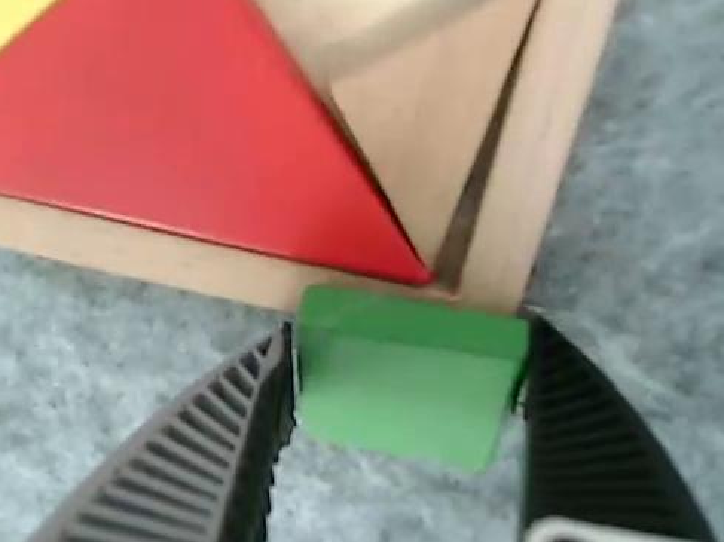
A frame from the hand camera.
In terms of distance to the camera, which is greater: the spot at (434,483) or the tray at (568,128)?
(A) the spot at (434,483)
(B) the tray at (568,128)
A
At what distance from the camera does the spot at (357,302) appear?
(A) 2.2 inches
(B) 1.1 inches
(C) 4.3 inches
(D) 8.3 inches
C
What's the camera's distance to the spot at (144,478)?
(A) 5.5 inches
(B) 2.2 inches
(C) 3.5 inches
C
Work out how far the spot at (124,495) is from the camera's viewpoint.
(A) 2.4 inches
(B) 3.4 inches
B
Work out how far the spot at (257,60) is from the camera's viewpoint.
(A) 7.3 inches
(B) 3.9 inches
B
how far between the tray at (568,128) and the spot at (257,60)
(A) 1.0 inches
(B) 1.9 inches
B
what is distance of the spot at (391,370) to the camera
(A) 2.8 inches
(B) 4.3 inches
B
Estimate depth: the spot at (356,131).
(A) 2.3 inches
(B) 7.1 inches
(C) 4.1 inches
C
